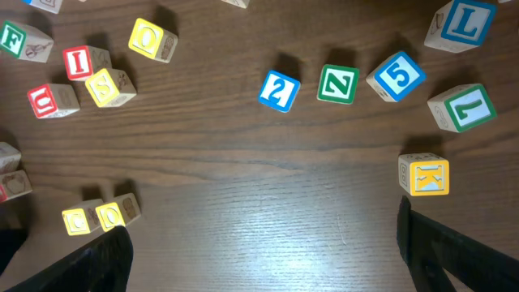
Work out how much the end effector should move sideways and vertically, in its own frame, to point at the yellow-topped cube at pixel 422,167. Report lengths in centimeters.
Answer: Aligning the claw with the yellow-topped cube at pixel 422,167 in gripper coordinates takes 14.0cm right and 3.8cm down.
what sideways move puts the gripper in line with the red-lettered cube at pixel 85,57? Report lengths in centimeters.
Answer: 17.2cm left to line up with the red-lettered cube at pixel 85,57.
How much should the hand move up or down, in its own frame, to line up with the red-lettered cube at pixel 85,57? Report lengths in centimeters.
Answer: The gripper's vertical error to the red-lettered cube at pixel 85,57, expressed in its own frame, is 4.2cm up.
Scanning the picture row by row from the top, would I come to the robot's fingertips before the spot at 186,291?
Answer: Yes.
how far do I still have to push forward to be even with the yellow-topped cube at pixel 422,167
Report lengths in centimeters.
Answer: 12.3cm more.
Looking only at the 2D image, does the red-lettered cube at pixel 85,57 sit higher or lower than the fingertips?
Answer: The red-lettered cube at pixel 85,57 is higher in the 2D image.
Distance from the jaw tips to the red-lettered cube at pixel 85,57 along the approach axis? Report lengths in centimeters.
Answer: 19.9cm forward.
